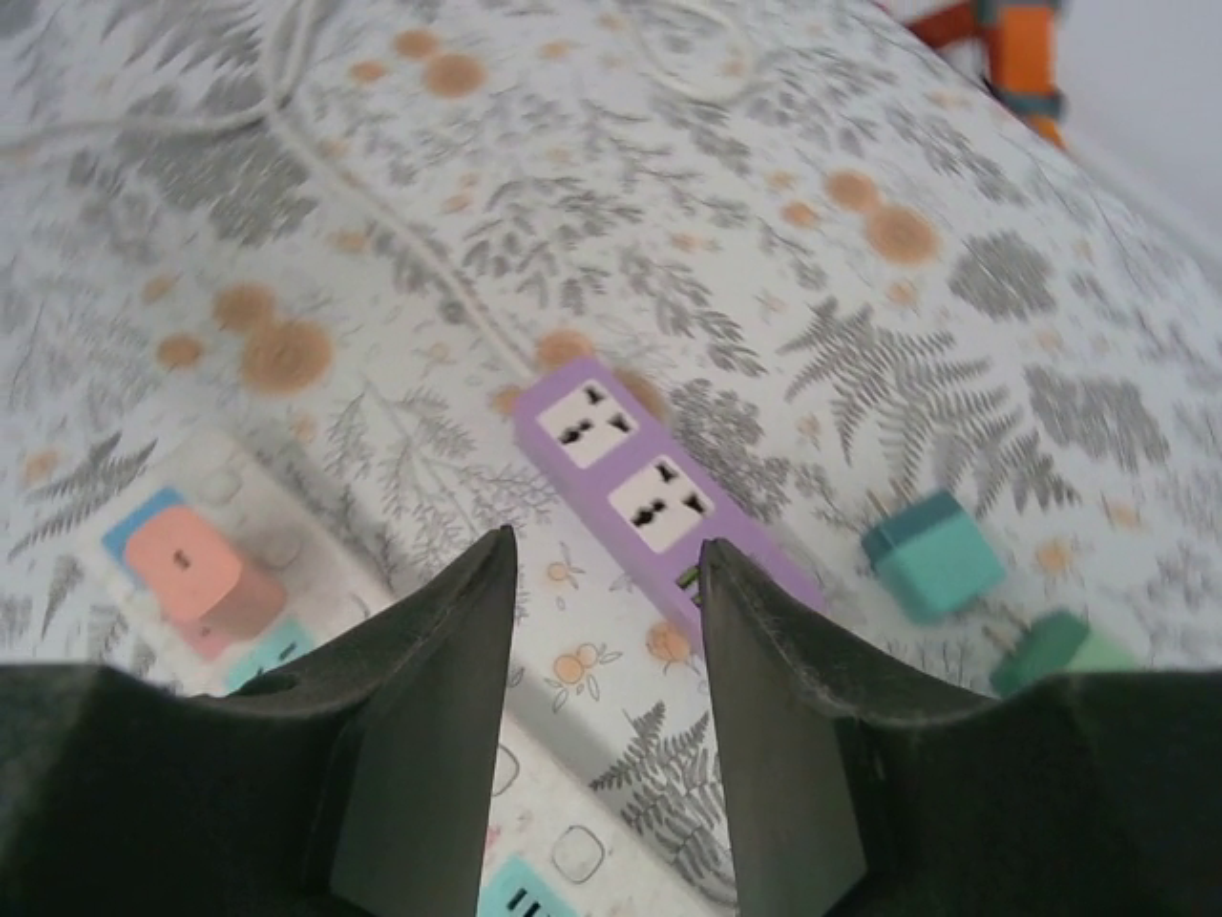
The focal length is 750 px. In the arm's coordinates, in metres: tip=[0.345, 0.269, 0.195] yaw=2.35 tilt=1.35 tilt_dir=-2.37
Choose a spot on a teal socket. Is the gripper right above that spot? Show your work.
Teal socket: at (936, 562)
Where the gripper would land: (608, 707)
Gap right in the picture ≈ 0.137 m
Gap up in the picture ≈ 0.053 m
Picture right, in the arm's axes = (cos(yaw), sin(yaw)) = (cos(2.35), sin(2.35)) = (-0.703, 0.711)
Picture up, in the arm's axes = (-sin(yaw), cos(yaw)) = (-0.711, -0.703)
Move = gap right × picture right + gap up × picture up = 0.137 × (-0.703, 0.711) + 0.053 × (-0.711, -0.703) = (-0.134, 0.060) m
New position = tip + move = (0.345, 0.269) + (-0.134, 0.060) = (0.211, 0.329) m
Length of the move = √((-0.134)² + 0.060²) = 0.147 m
Lined up (within 0.02 m)? 0.147 ≥ 0.02, so no
